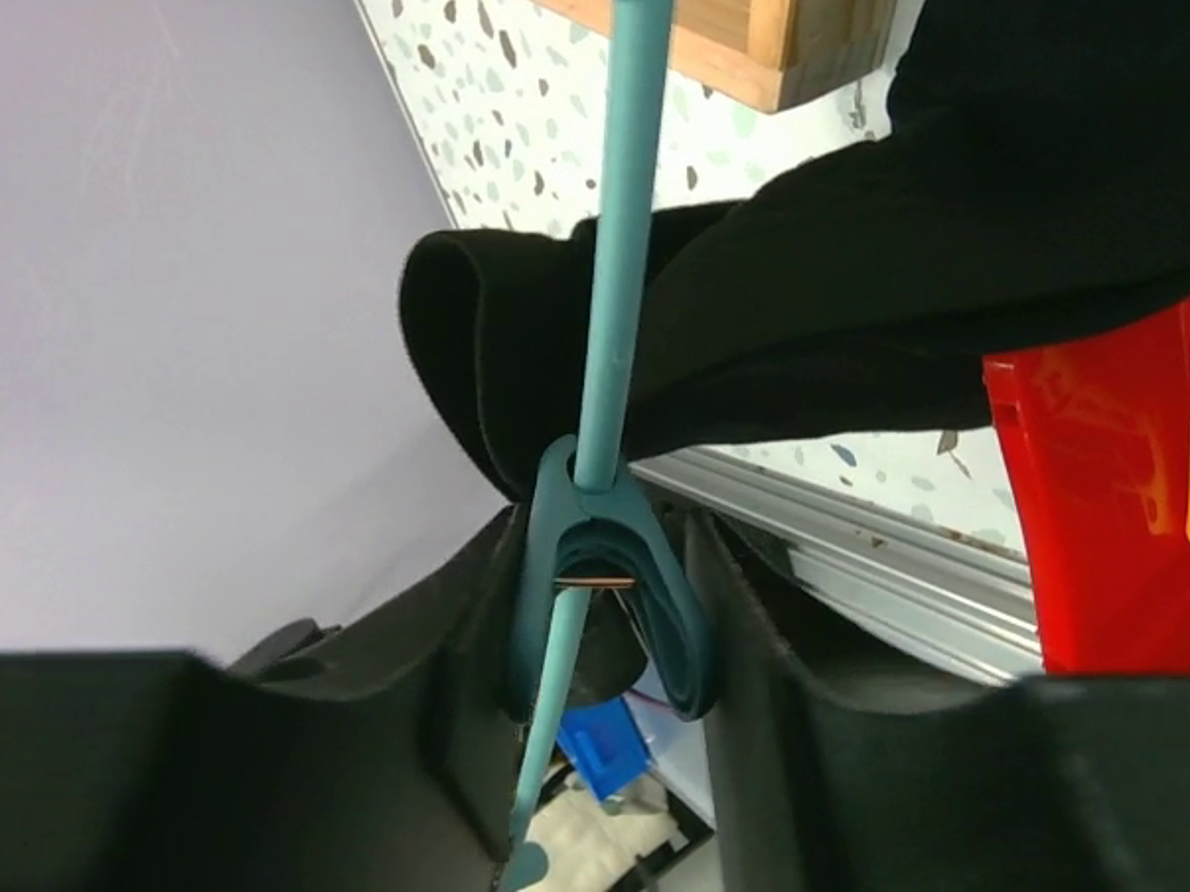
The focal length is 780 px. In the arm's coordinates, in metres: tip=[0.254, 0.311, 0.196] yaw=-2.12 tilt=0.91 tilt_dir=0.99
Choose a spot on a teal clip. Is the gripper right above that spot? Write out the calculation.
Teal clip: at (593, 518)
Where the gripper would land: (1119, 197)
Offset right in the picture ≈ 0.010 m, after correcting for the viewing angle (in raw pixels, the point is left of the landing spot)
Offset up in the picture ≈ 0.024 m, after correcting for the viewing angle (in raw pixels, the point is below the landing spot)
Picture right, in the arm's axes = (cos(yaw), sin(yaw)) = (cos(-2.12), sin(-2.12)) = (-0.522, -0.853)
Picture up, in the arm's axes = (-sin(yaw), cos(yaw)) = (0.853, -0.522)
Move = offset right * picture right + offset up * picture up = 0.010 * (-0.522, -0.853) + 0.024 * (0.853, -0.522) = (0.015, -0.021) m
Target = tip + move = (0.254, 0.311) + (0.015, -0.021) = (0.269, 0.290) m
Distance to move = sqrt(0.015^2 + (-0.021)^2) = 0.026 m
Lined up (within 0.02 m)? 0.026 >= 0.02, so no
